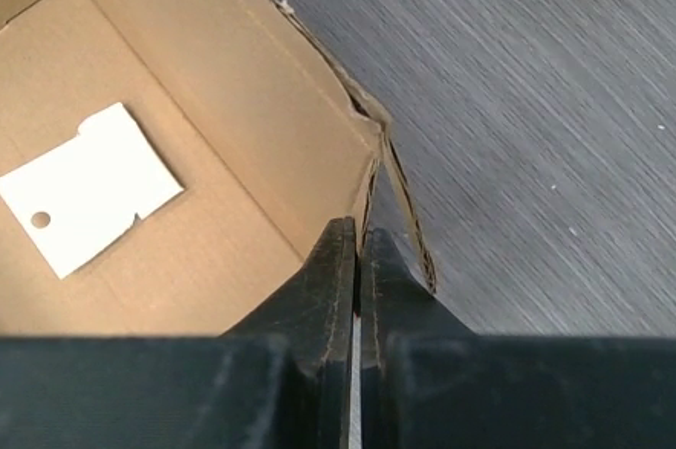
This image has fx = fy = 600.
Query: the small white scrap seen at <83, 194>, width
Result: I'd say 6.5 cm.
